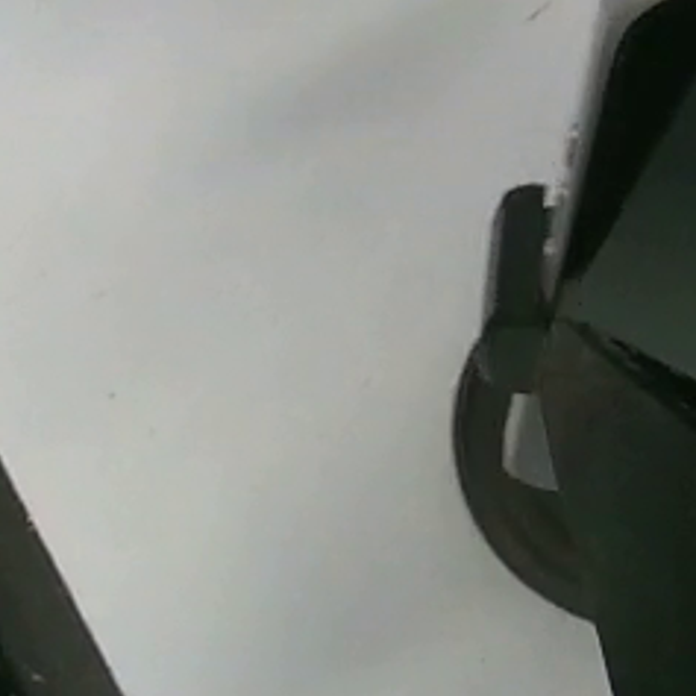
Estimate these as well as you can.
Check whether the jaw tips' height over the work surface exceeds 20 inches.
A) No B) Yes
A)
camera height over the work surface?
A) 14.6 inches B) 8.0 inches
A)
